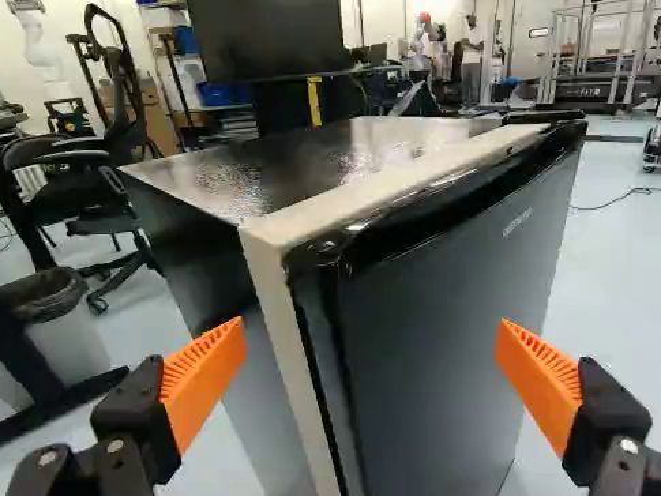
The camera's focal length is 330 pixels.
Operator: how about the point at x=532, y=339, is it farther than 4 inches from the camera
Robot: yes
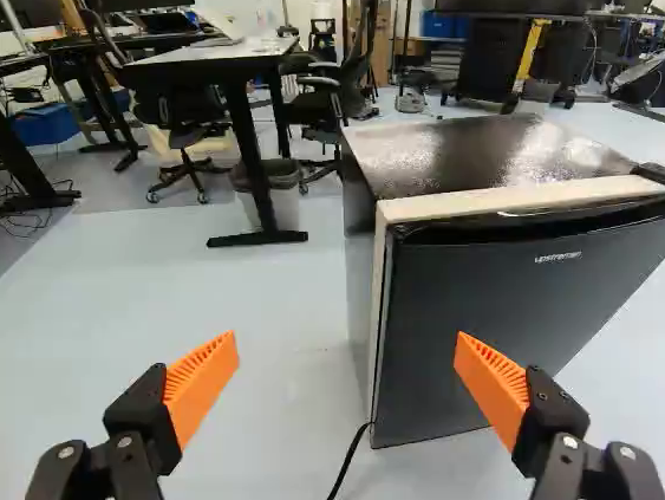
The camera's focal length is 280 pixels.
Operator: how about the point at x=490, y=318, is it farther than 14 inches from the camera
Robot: yes
